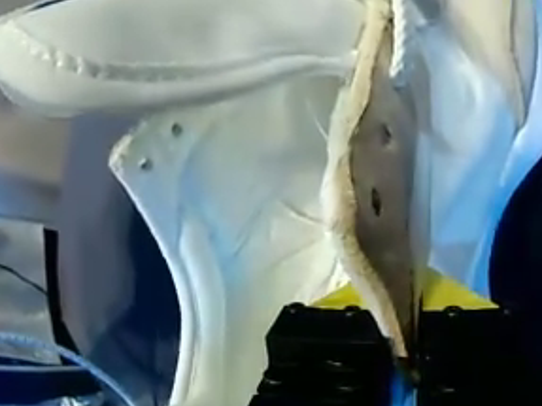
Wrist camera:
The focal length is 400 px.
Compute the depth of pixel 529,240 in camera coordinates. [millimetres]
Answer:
134 millimetres
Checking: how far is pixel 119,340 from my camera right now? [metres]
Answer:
0.472 metres
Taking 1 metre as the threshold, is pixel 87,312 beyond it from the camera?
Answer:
Nope
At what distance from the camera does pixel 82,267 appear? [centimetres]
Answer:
60.6 centimetres
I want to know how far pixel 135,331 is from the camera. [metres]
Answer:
0.426 metres
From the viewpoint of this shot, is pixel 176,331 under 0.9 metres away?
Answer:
Yep
